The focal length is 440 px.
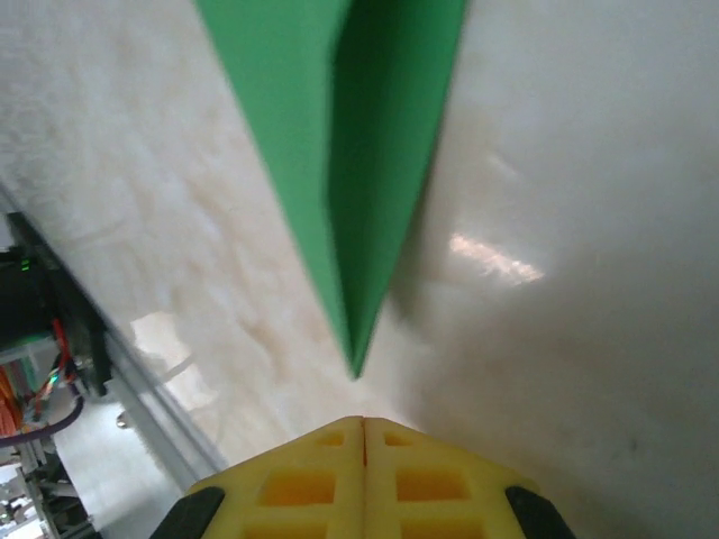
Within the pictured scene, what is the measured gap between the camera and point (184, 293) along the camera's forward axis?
0.564 feet

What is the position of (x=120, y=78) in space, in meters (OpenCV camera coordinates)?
(-0.087, -0.071, 0.159)

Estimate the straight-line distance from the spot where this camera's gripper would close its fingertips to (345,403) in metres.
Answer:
0.023

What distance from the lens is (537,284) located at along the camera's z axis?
70 mm

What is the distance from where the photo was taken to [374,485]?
0.065 metres

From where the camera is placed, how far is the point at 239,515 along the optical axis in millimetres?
58

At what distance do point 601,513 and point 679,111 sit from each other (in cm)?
6.3

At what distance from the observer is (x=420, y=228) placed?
83 mm

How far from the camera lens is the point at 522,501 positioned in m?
0.060

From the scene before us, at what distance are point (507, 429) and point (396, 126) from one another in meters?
0.058

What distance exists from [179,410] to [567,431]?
19.5 centimetres

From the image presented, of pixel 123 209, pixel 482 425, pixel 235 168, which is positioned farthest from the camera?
pixel 123 209

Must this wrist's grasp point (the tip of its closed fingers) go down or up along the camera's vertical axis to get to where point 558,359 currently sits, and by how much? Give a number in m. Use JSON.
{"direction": "up", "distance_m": 0.022}

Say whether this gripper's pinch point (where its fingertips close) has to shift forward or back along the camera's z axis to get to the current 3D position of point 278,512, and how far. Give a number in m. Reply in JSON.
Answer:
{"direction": "back", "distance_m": 0.035}

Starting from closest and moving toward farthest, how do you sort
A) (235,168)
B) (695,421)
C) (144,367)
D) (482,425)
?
(695,421)
(482,425)
(235,168)
(144,367)

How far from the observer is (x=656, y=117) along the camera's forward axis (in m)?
0.053

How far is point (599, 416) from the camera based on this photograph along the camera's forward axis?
69 millimetres

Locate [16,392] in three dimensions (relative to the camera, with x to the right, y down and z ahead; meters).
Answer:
(-0.519, 0.179, 0.660)

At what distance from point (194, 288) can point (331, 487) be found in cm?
11.4

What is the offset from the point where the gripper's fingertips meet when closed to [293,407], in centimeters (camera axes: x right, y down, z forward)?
(-2.1, 0.6, 4.2)

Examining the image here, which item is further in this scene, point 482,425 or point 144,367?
point 144,367

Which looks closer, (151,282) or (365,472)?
(365,472)

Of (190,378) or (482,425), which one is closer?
(482,425)

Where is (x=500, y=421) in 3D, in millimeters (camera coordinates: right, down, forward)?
(26, 28, 83)

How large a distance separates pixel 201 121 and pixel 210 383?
4.07 inches

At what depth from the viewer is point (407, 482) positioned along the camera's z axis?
72 mm

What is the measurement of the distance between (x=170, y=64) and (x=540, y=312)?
0.126 meters
